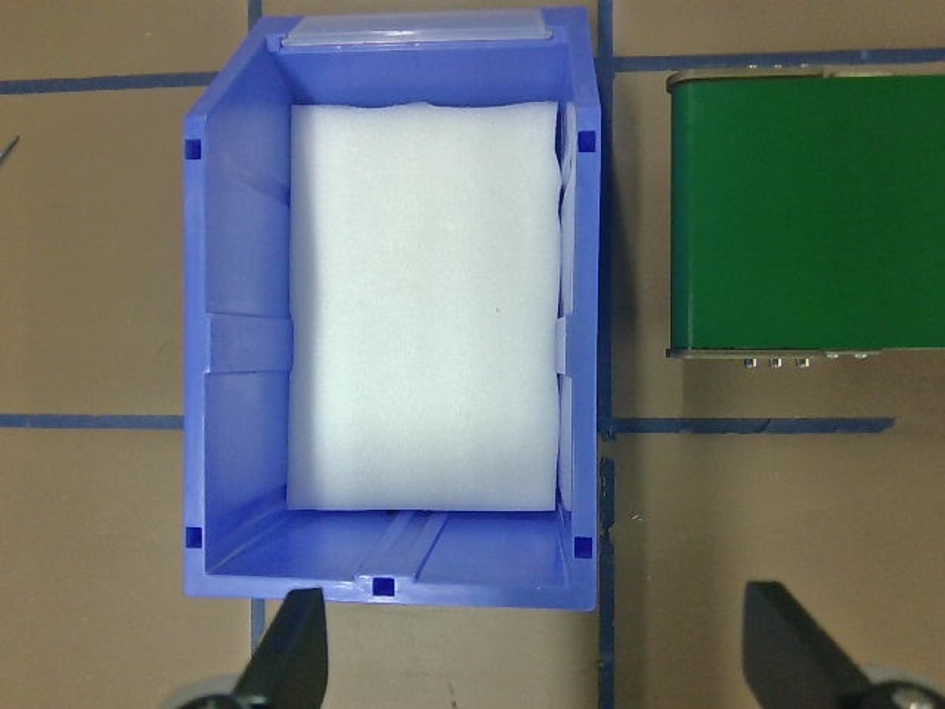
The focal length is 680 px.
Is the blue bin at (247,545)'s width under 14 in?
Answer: Yep.
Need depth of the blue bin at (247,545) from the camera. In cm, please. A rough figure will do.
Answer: 37 cm.
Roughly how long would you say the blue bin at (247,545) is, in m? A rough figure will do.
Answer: 0.30 m.
